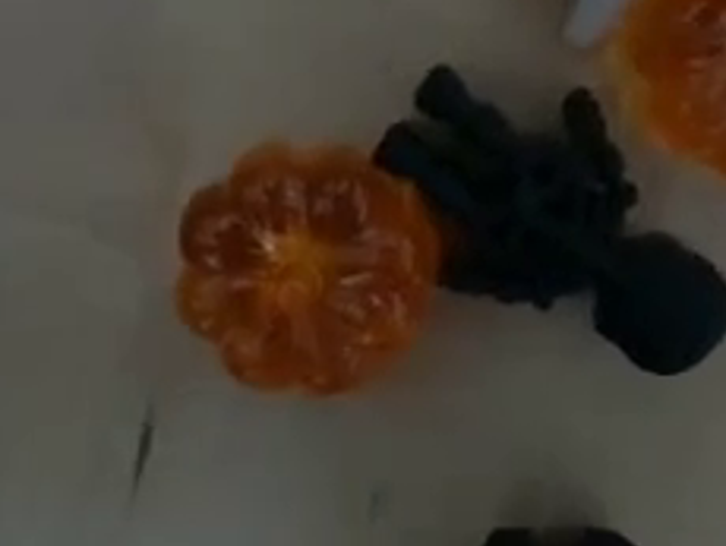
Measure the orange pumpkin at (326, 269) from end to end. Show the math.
True size ≈ 2.1 cm
Edge pixels: (179, 261), (438, 276)
Apparent size = √((438 - 179)² + (276 - 261)²) = 259 px
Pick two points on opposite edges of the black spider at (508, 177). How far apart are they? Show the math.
True size ≈ 3.1 cm
Edge pixels: (431, 69), (648, 372)
Apparent size = √((648 - 431)² + (372 - 69)²) = 373 px
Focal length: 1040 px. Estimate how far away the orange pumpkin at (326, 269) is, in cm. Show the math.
Depth = focal length · true size / apparent size = 1040 · 2.1 / 259 = 8.4 cm
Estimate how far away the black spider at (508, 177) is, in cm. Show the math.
Depth = focal length · true size / apparent size = 1040 · 3.1 / 373 = 8.6 cm
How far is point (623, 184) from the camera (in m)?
0.088
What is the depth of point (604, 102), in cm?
8.8
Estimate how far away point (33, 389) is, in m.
0.097
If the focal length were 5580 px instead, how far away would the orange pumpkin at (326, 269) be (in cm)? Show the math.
Depth = focal length · true size / apparent size = 5580 · 2.1 / 259 = 45.2 cm
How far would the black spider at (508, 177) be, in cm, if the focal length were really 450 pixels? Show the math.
Depth = focal length · true size / apparent size = 450 · 3.1 / 373 = 3.7 cm
